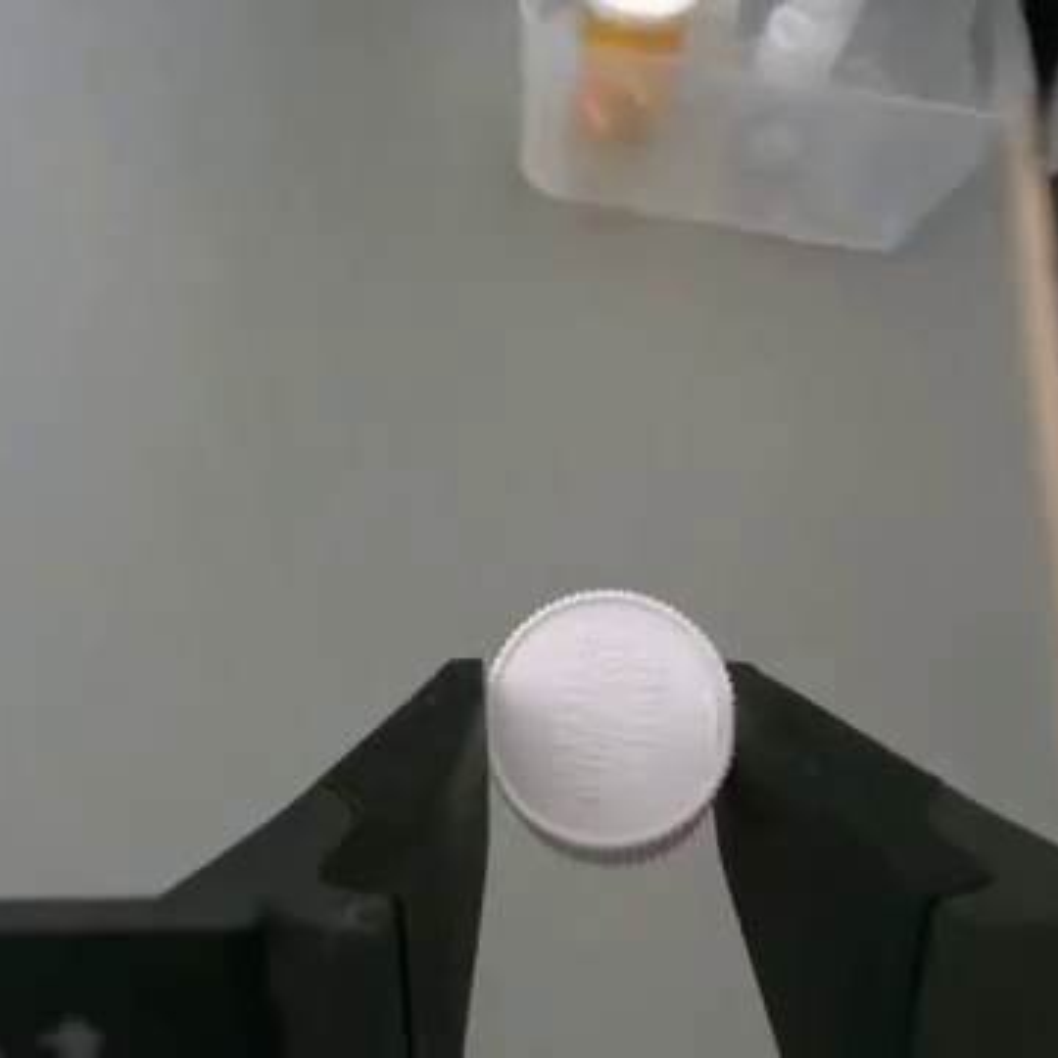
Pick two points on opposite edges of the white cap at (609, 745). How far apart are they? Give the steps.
True size ≈ 2.7 cm
Opposite edges: (609, 592), (609, 859)
Size in pixels = 859 - 592 = 267 px
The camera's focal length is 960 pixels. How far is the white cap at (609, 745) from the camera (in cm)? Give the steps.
Depth = focal length · true size / size in pixels = 960 · 2.7 / 267 = 9.7 cm
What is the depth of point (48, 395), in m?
0.35
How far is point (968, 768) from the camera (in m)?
0.33
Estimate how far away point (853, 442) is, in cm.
37.6
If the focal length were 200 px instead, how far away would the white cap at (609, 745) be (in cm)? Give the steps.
Depth = focal length · true size / size in pixels = 200 · 2.7 / 267 = 2.0 cm
